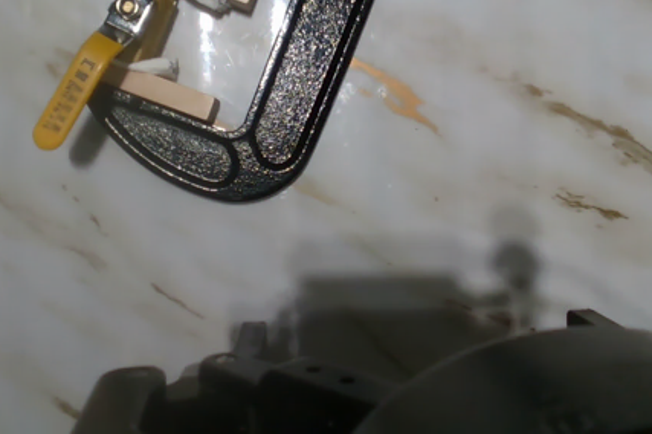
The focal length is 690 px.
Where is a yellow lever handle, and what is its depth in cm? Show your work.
Location: (101, 49)
Edges: (38, 147), (107, 39)
Span in the image = √((107 - 38)² + (147 - 39)²) = 128 px
Physical span ≈ 6.7 cm
Distance from the camera = focal length · physical span / span in the image = 690 · 6.7 / 128 = 36.1 cm
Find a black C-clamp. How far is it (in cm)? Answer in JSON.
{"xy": [237, 165], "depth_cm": 41.5}
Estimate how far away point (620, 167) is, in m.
0.427
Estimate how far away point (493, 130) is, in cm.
42.6
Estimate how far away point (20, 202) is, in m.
0.429
